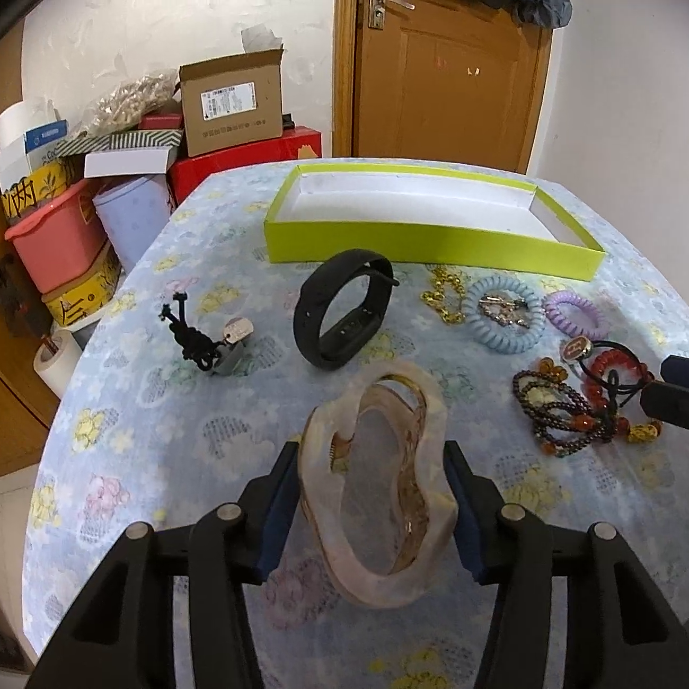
### Which way should the wrist camera pan, right or left, to bring the light blue patterned cloth at [151, 439] to the middle of the image?
Left

### Reading the photo right to left like a line of Arabic text, do you come to the light blue patterned cloth at [151, 439] before or after the photo's centre?
After

### If one arm comes in from the left edge of the photo and another from the right, which arm is nearer to the lime-green tray at [575, 254], right or left?
Right

